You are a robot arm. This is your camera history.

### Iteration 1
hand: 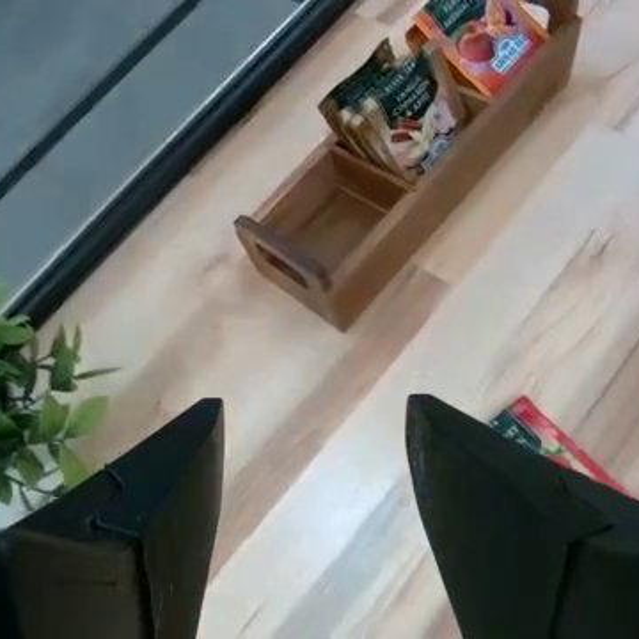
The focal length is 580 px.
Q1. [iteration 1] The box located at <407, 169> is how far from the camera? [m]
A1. ~0.346 m


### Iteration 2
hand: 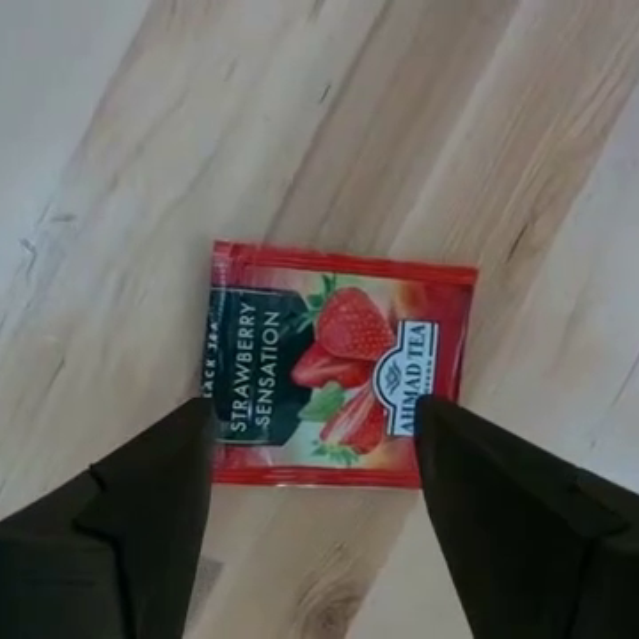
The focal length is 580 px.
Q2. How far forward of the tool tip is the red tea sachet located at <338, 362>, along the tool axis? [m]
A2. ~0.050 m

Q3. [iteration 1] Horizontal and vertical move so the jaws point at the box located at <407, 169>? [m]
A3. Right by 0.074 m and up by 0.025 m

